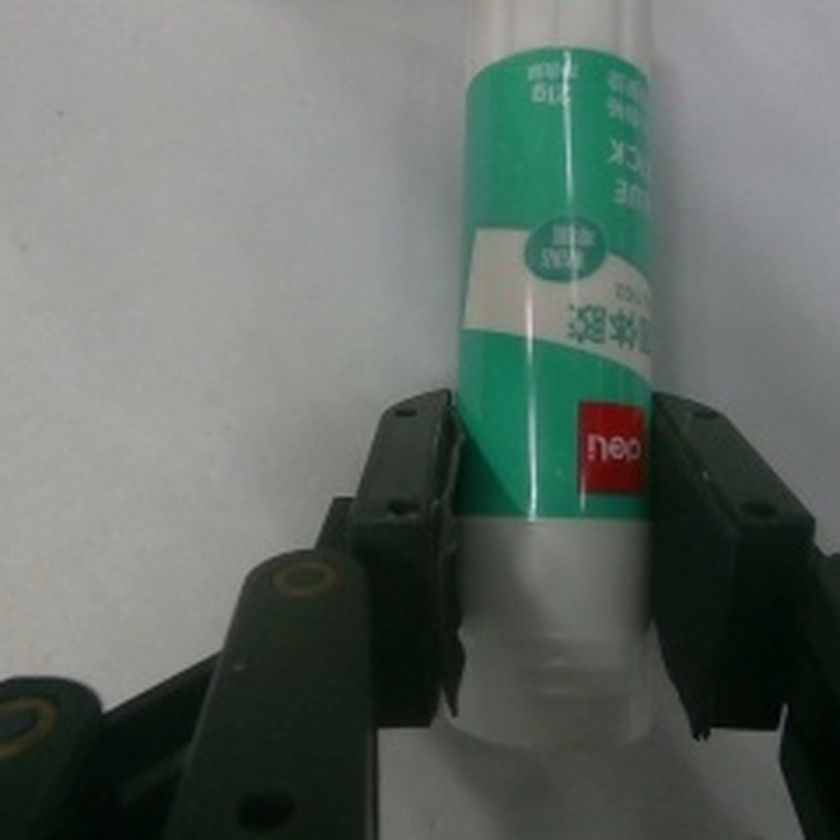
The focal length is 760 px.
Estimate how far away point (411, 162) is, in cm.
11.4
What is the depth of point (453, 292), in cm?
11.2
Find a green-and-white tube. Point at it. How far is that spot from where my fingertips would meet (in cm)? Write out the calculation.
Where the fingertips would meet: pixel (532, 462), depth ≈ 11.2 cm
Green-and-white tube: pixel (558, 295), depth ≈ 7.7 cm
Ahead = object depth - fingertip depth = 7.7 - 11.2 = -3.5 cm
Right of the fingertips ≈ 0.0 cm
Down from the fingertips ≈ -1.9 cm
Straight-line distance = √(ahead² + right² + down²) = √((-3.5)² + 0.0² + (-1.9)²) = 4.0 cm
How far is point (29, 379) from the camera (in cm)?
10.9
